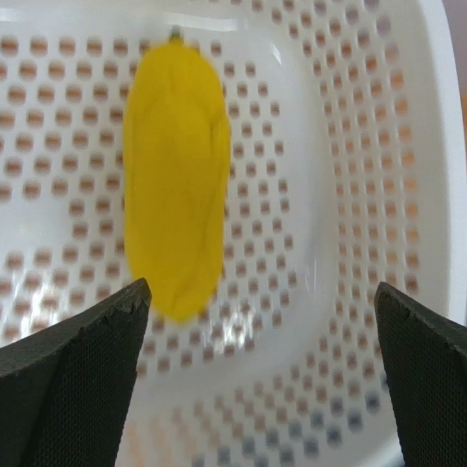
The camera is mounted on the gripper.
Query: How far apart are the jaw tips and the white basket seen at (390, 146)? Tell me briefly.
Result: The distance from the fingertips to the white basket seen at (390, 146) is 97 millimeters.
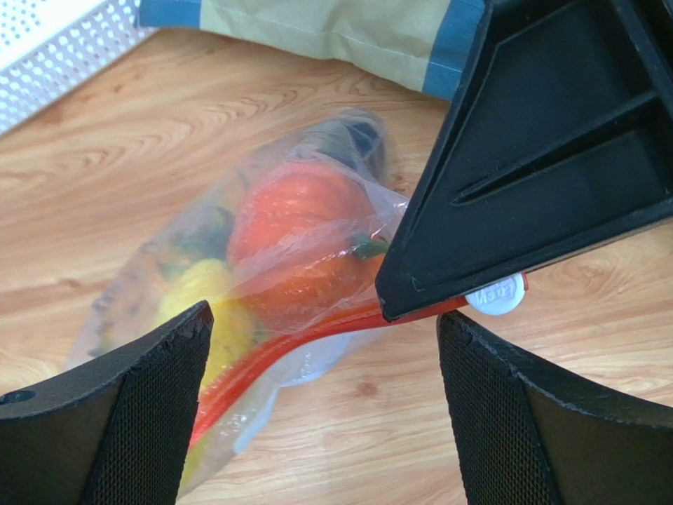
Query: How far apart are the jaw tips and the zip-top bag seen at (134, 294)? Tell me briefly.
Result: The distance from the fingertips to the zip-top bag seen at (134, 294) is 283 millimeters.
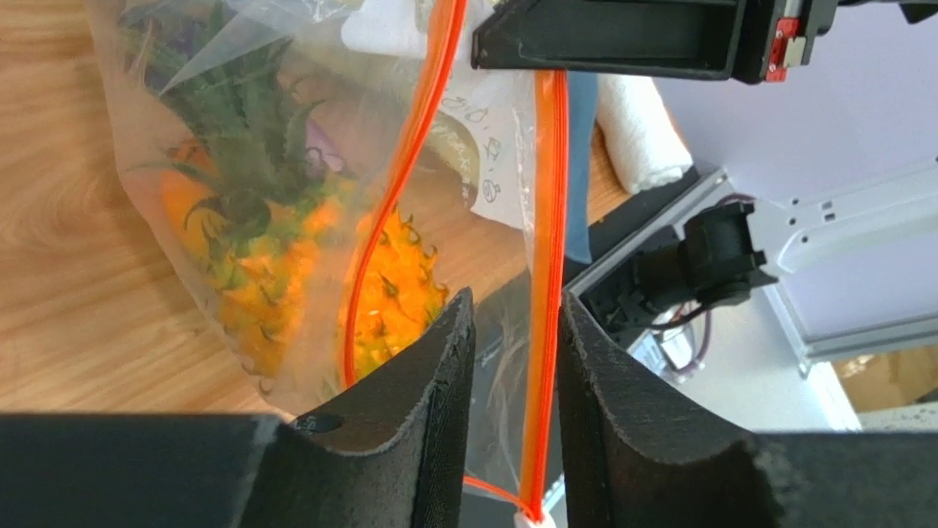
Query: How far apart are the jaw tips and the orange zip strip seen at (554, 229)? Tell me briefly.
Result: The distance from the fingertips to the orange zip strip seen at (554, 229) is 51 millimeters.
